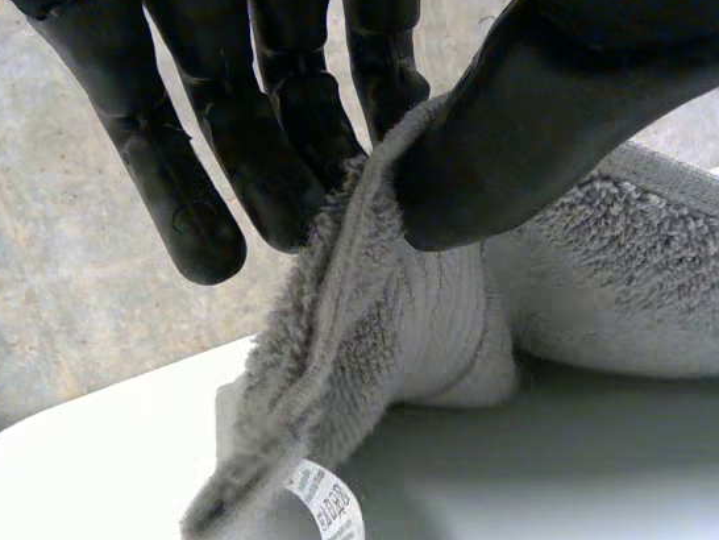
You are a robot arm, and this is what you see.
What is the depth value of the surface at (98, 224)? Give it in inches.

21.3 in.

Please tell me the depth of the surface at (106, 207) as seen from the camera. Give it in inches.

21.2 in.

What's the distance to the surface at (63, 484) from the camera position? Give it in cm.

37.0 cm.

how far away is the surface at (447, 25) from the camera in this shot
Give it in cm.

59.7 cm.

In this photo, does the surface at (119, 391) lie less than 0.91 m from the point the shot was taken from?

Yes.

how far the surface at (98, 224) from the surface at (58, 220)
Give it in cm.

3.8 cm.

